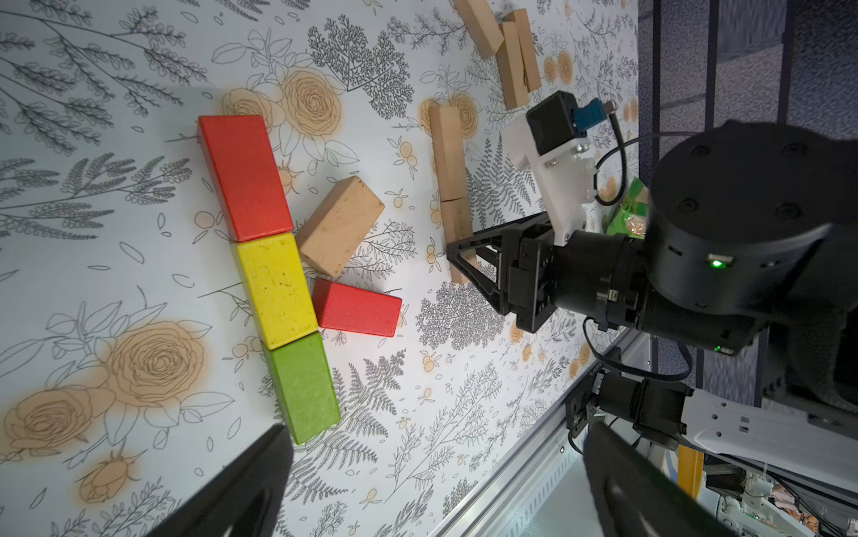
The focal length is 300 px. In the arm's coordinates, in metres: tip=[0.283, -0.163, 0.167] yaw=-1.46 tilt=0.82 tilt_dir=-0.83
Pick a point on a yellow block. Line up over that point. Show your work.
Yellow block: pixel (277, 288)
Spot straight below the gripper: (307, 350)
Offset right in the image ~ -0.016 m
Offset up in the image ~ 0.037 m
Image right, in the arm's axes = (cos(yaw), sin(yaw)) = (cos(-1.46), sin(-1.46)) = (0.111, -0.994)
Image up, in the arm's axes = (-sin(yaw), cos(yaw)) = (0.994, 0.111)
Move = offset right * image right + offset up * image up = -0.016 * (0.111, -0.994) + 0.037 * (0.994, 0.111) = (0.035, 0.020) m
New position = tip + move = (0.283, -0.163) + (0.035, 0.020) = (0.318, -0.143) m
Distance to move = sqrt(0.035**2 + 0.020**2) = 0.040 m
Already lined up (within 0.02 m)? 0.040 >= 0.02, so no
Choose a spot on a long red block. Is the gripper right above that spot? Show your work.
Long red block: pixel (243, 176)
Spot straight below the gripper: (307, 350)
Offset right in the image ~ -0.033 m
Offset up in the image ~ 0.094 m
Image right, in the arm's axes = (cos(yaw), sin(yaw)) = (cos(-1.46), sin(-1.46)) = (0.111, -0.994)
Image up, in the arm's axes = (-sin(yaw), cos(yaw)) = (0.994, 0.111)
Move = offset right * image right + offset up * image up = -0.033 * (0.111, -0.994) + 0.094 * (0.994, 0.111) = (0.090, 0.043) m
New position = tip + move = (0.283, -0.163) + (0.090, 0.043) = (0.373, -0.120) m
Distance to move = sqrt(0.090**2 + 0.043**2) = 0.100 m
Lined up (within 0.02 m)? 0.100 >= 0.02, so no
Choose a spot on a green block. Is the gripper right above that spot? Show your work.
Green block: pixel (304, 386)
Spot straight below the gripper: (307, 350)
Offset right in the image ~ -0.001 m
Offset up in the image ~ -0.020 m
Image right, in the arm's axes = (cos(yaw), sin(yaw)) = (cos(-1.46), sin(-1.46)) = (0.111, -0.994)
Image up, in the arm's axes = (-sin(yaw), cos(yaw)) = (0.994, 0.111)
Move = offset right * image right + offset up * image up = -0.001 * (0.111, -0.994) + (-0.020) * (0.994, 0.111) = (-0.020, -0.001) m
New position = tip + move = (0.283, -0.163) + (-0.020, -0.001) = (0.263, -0.164) m
Distance to move = sqrt((-0.020)**2 + (-0.001)**2) = 0.02002 m
Lined up (within 0.02 m)? 0.02002 >= 0.02, so no
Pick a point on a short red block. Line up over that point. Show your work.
Short red block: pixel (358, 307)
Spot straight below the gripper: (307, 350)
Offset right in the image ~ 0.034 m
Offset up in the image ~ 0.022 m
Image right, in the arm's axes = (cos(yaw), sin(yaw)) = (cos(-1.46), sin(-1.46)) = (0.111, -0.994)
Image up, in the arm's axes = (-sin(yaw), cos(yaw)) = (0.994, 0.111)
Move = offset right * image right + offset up * image up = 0.034 * (0.111, -0.994) + 0.022 * (0.994, 0.111) = (0.026, -0.031) m
New position = tip + move = (0.283, -0.163) + (0.026, -0.031) = (0.309, -0.194) m
Distance to move = sqrt(0.026**2 + (-0.031)**2) = 0.040 m
Already lined up (within 0.02 m)? 0.040 >= 0.02, so no
